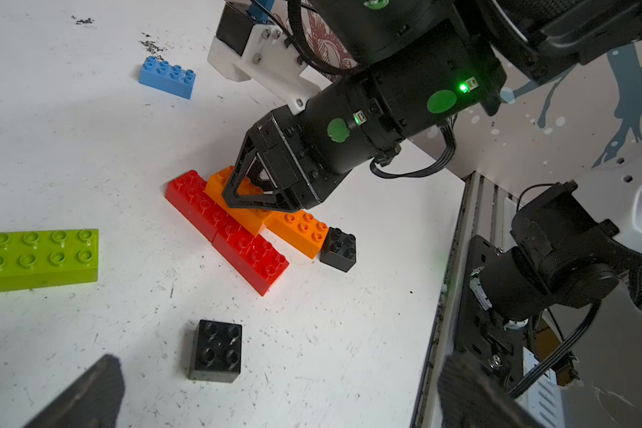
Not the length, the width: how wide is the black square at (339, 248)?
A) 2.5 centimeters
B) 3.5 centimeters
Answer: B)
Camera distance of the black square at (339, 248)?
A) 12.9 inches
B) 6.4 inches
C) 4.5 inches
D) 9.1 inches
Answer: A)
